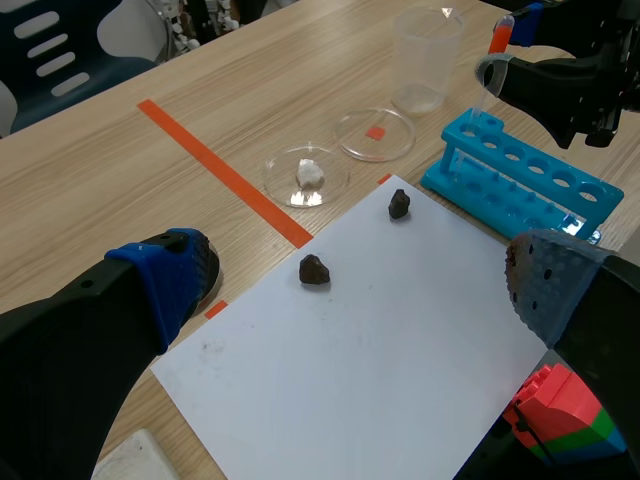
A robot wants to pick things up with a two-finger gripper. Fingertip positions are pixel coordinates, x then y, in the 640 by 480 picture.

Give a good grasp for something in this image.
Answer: [[288, 178], [332, 174]]

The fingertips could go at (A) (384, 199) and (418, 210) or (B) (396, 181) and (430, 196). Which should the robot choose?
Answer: A

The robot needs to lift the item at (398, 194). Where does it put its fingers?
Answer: [[381, 201], [417, 217]]

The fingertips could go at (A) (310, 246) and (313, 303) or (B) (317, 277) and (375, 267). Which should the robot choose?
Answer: A

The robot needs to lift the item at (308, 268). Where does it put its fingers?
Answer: [[288, 275], [340, 270]]

